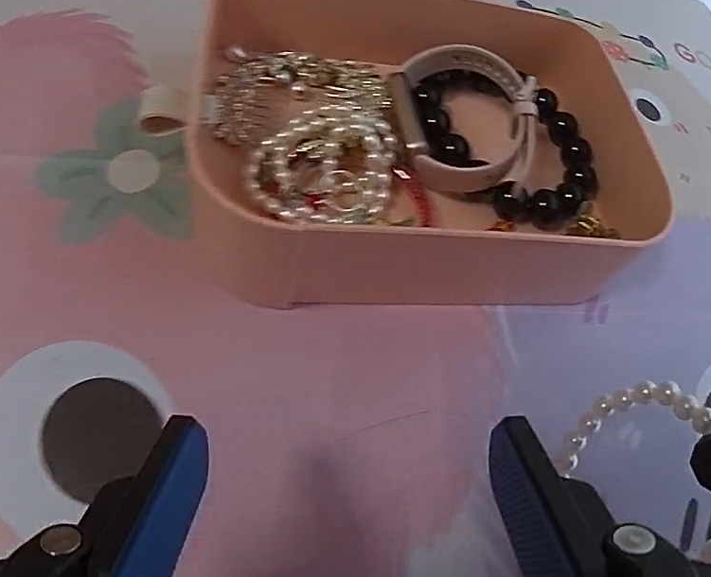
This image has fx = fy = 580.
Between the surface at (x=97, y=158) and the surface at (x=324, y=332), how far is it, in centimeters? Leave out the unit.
11.5
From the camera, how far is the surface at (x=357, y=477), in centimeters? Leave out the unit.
17.7
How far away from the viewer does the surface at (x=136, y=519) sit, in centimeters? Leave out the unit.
8.3
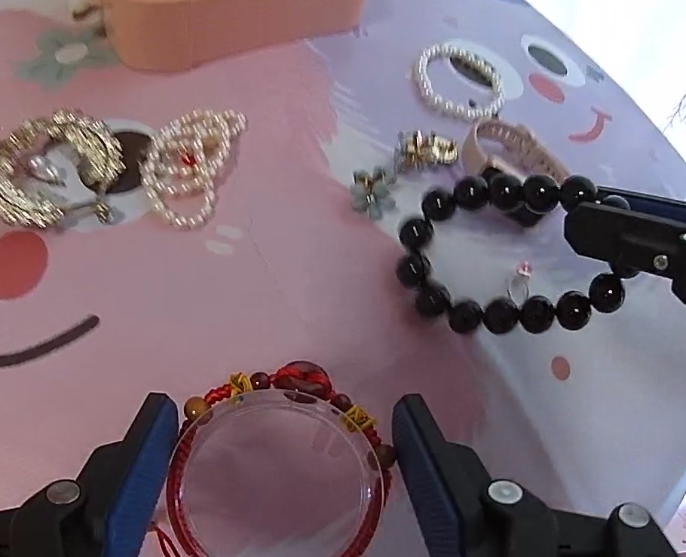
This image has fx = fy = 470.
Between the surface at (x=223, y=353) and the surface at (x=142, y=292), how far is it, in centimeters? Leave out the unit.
4.2
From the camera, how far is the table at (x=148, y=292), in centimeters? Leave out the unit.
17.4
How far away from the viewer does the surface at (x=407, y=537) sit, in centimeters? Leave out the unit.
15.6
